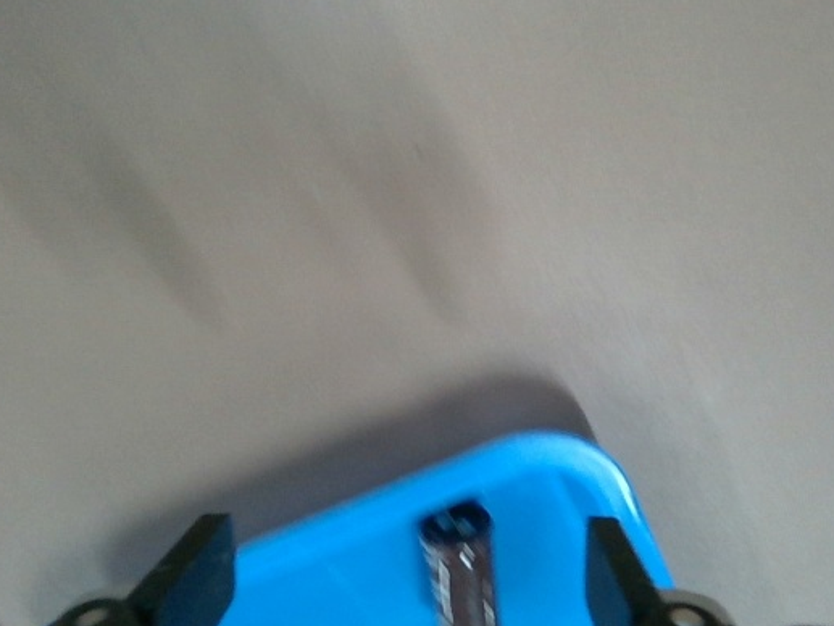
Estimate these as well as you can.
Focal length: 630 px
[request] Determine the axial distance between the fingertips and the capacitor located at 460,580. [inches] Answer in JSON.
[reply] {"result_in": 3.0}
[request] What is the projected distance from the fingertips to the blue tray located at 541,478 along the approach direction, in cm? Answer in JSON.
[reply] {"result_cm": 9.8}
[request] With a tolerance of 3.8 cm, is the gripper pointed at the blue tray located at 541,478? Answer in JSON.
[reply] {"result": false}
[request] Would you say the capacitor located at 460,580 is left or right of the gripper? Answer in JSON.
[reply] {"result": "right"}
